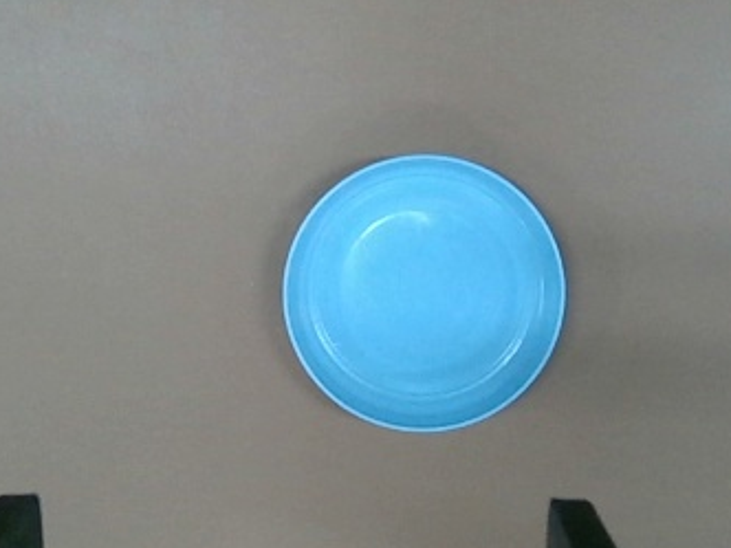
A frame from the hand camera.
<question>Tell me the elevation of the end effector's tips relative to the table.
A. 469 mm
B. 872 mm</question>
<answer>A.</answer>
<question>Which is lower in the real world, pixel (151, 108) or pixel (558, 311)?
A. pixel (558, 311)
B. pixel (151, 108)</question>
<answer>B.</answer>
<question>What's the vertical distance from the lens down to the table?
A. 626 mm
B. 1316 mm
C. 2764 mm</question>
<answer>A.</answer>
